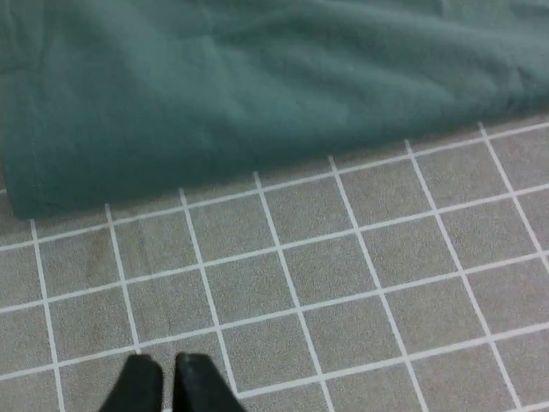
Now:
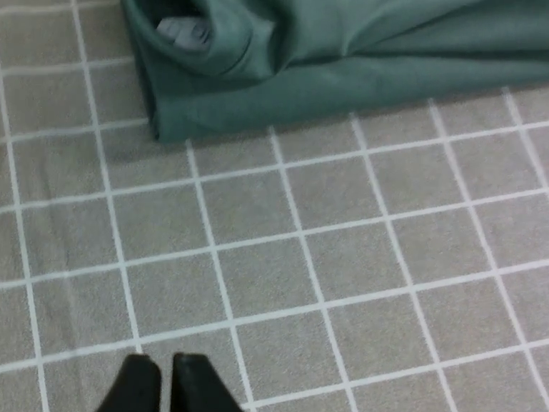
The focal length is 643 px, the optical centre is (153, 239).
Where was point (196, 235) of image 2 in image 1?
[283, 298]
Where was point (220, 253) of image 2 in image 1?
[306, 313]
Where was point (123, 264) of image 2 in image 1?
[219, 327]
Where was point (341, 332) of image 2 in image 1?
[425, 382]
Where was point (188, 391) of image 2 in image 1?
on the gripper
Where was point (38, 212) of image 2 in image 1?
[141, 286]
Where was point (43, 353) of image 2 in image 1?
hidden
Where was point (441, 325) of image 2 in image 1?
[522, 372]
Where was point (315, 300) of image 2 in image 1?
[398, 353]
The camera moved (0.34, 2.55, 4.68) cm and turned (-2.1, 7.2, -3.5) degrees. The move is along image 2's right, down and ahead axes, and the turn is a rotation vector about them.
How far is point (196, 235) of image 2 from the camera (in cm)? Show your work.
Match in image 1: (283, 298)
Lens distortion: small
Corrected for the turn = (283, 298) rotated by (2.1, -7.2, 3.5) degrees = (197, 279)
Shift in y = 279 − 235 = 44 px
Pixels from centre = 279 − 239 = 40 px
Depth = (focal length × move down − pixels from centre × move ahead) ÷ shift = (643 × 2.55 − 40 × 4.68) ÷ 44 = (1639.65 − 187.2) ÷ 44 = 1452.45 ÷ 44 = 33.0 cm
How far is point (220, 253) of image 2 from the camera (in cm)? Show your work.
Match in image 1: (306, 313)
Lens distortion: small
Corrected for the turn = (306, 313) rotated by (2.1, -7.2, 3.5) degrees = (218, 294)
Shift in y = 294 − 253 = 41 px
Pixels from centre = 294 − 239 = 55 px
Depth = (focal length × move down − pixels from centre × move ahead) ÷ shift = (643 × 2.55 − 55 × 4.68) ÷ 41 = (1639.65 − 257.4) ÷ 41 = 1382.25 ÷ 41 = 33.7 cm
